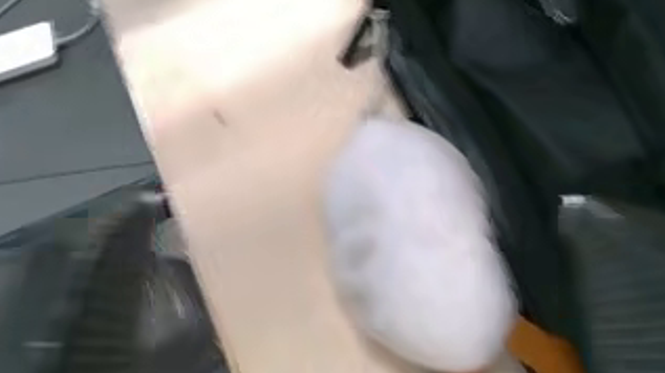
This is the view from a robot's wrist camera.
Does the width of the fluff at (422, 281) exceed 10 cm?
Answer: No
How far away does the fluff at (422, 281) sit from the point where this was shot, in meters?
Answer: Around 0.261 m
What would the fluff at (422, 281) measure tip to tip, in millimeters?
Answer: Around 92 mm
